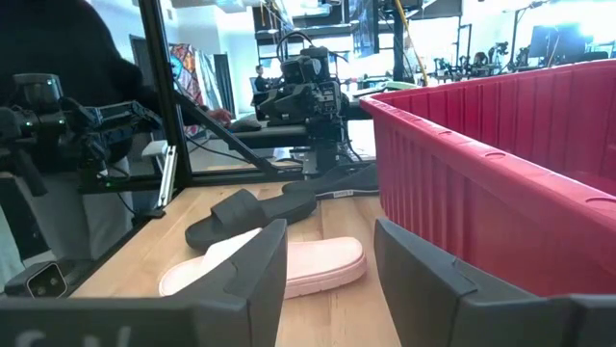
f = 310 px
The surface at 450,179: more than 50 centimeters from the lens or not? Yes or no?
no

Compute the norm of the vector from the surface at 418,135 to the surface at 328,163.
around 49.9 centimeters

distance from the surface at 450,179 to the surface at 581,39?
around 509.0 centimeters

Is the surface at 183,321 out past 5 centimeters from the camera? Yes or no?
no

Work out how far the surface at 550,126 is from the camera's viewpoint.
around 56.7 centimeters

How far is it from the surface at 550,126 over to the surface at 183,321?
around 71.3 centimeters

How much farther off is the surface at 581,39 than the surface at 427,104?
around 319.6 centimeters

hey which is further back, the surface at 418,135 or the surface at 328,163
the surface at 328,163

